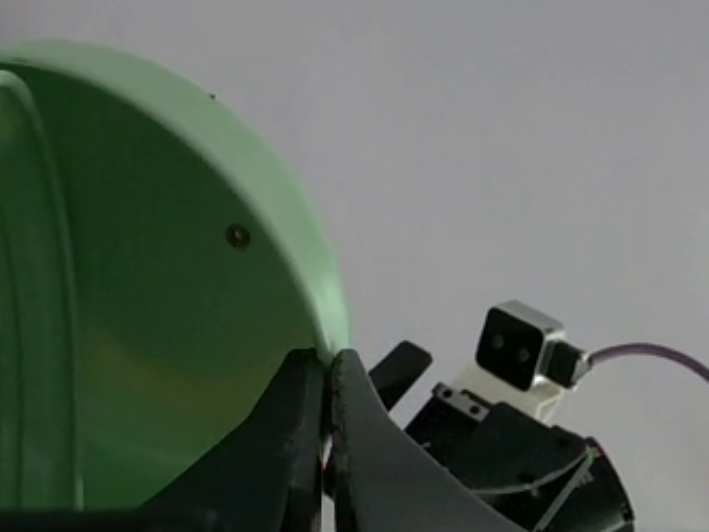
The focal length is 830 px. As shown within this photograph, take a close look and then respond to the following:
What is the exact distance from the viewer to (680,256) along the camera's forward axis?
865 millimetres

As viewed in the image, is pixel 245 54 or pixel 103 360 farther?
pixel 245 54

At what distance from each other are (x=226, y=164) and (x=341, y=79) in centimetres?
63.4

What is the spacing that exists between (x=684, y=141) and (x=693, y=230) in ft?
0.314

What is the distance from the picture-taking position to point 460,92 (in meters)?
0.769

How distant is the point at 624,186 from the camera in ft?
2.713

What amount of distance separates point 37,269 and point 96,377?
2.7cm

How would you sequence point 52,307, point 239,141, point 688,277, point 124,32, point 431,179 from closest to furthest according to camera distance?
1. point 239,141
2. point 52,307
3. point 124,32
4. point 431,179
5. point 688,277

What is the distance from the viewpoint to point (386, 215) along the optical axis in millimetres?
799

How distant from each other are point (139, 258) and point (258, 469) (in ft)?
0.265

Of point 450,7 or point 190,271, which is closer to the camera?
point 190,271

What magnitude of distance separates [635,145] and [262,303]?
72.9 cm

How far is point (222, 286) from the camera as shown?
0.514 ft

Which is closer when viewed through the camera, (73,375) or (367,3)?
(73,375)

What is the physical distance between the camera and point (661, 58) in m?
0.787

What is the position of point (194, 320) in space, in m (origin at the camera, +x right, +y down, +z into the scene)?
(-0.031, 0.011, 0.162)

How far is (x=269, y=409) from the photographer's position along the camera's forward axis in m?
0.111

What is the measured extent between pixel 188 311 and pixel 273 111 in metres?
0.607

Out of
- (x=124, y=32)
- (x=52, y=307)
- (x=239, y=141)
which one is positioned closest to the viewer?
(x=239, y=141)

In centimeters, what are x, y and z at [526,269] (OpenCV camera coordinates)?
(17.2, 0.3, 84.3)

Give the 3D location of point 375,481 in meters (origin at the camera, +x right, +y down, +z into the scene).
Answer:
(0.002, 0.022, 0.087)

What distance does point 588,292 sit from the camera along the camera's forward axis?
86.3 centimetres

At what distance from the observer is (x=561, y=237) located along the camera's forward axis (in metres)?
0.836
